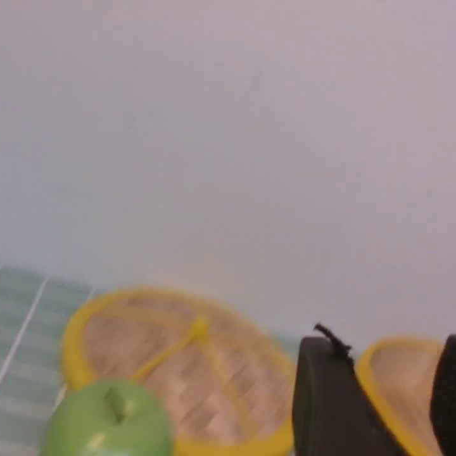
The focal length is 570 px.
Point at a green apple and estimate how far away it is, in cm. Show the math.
Location: (100, 431)
Opposite edges: (50, 418), (168, 418)
Span in the image = 168 - 50 = 118 px
Physical span ≈ 6.3 cm
Depth = focal length × physical span / span in the image = 570 × 6.3 / 118 = 30.4 cm
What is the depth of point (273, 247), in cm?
51.8
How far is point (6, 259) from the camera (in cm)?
53.9
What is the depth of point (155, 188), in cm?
49.9
